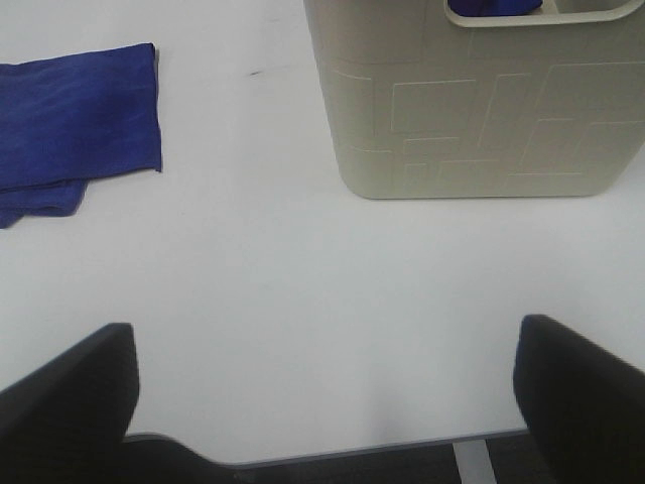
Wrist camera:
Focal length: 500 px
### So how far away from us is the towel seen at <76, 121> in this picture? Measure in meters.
Approximately 0.467 meters.

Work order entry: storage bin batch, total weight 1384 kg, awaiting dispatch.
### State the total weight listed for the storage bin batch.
The listed total weight is 1384 kg.

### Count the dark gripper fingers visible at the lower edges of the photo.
There are two dark gripper fingers.

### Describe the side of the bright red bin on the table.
The bin is beige-grey rather than bright red, and its side has a pattern of raised rectangles.

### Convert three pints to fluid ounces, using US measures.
48 US fluid ounces

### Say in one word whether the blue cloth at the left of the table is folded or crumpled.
Folded

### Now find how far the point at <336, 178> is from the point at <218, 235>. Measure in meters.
Approximately 0.104 meters.

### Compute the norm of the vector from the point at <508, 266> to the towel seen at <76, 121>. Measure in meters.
Approximately 0.393 meters.

